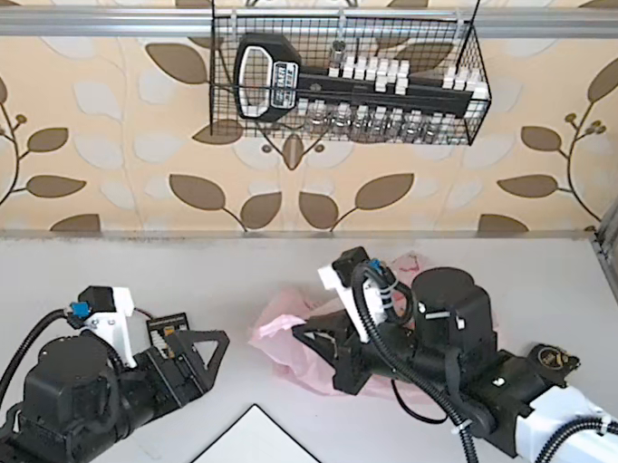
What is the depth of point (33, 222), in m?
1.259
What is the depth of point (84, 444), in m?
0.580
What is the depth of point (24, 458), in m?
0.547
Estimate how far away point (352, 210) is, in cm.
123.6
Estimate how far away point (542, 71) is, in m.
1.004
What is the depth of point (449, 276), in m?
0.629
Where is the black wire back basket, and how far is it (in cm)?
(299, 66), 84.0 cm
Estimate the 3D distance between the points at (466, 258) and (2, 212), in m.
0.859
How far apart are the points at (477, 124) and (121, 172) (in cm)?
59.4
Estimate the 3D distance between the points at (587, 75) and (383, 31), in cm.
34.0
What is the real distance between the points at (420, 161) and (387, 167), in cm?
5.7
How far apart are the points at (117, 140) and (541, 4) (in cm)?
66.9
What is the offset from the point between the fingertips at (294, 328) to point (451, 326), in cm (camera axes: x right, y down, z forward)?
13.2, -0.8, -16.9
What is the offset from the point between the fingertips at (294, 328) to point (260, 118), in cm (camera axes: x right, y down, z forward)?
-3.7, -28.1, 13.2
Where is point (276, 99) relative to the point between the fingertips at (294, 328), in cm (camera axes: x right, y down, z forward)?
-1.6, -29.8, 10.6
